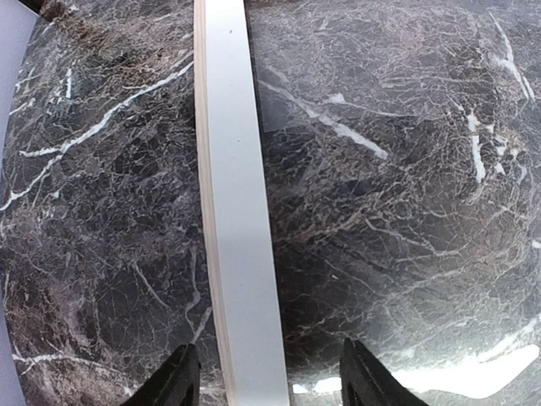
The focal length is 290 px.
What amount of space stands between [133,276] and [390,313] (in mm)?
149

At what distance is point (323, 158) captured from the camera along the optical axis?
0.145 meters

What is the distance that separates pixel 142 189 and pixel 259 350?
11.8cm

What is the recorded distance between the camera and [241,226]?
0.143 meters

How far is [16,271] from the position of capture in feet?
0.671

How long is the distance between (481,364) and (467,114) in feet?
0.448

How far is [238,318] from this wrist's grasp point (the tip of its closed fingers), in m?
0.047

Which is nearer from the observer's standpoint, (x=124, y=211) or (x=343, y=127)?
(x=343, y=127)

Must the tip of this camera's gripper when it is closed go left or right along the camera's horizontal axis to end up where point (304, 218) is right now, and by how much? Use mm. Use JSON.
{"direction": "right", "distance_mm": 18}

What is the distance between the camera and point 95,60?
205 millimetres

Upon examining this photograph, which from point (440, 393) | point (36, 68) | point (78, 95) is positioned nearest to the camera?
point (440, 393)

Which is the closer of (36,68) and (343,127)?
(343,127)

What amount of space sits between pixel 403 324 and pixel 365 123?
105 millimetres

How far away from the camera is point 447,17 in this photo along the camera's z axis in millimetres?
135

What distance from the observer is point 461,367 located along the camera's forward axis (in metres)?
0.111

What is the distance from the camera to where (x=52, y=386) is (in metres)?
0.180

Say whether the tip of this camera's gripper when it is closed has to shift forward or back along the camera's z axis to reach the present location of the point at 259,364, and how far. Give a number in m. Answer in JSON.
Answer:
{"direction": "forward", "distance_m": 0.040}

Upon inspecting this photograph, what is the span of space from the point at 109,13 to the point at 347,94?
24.3 cm

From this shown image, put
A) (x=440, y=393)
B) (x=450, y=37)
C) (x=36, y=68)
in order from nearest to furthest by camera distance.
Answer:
(x=440, y=393) → (x=450, y=37) → (x=36, y=68)

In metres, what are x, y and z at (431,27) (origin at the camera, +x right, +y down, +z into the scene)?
(0.105, -0.111, 0.137)

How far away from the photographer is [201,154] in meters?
0.147

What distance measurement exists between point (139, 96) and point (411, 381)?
0.245 meters

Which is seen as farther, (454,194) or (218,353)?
(218,353)

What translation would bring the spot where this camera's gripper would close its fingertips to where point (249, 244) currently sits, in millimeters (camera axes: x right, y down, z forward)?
(-9, -34, 50)

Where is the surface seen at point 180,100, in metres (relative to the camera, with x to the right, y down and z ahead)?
(-0.053, -0.067, 0.173)

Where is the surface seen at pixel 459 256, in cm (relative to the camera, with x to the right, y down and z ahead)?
(9.8, 2.6, 12.1)

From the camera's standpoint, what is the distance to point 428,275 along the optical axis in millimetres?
124
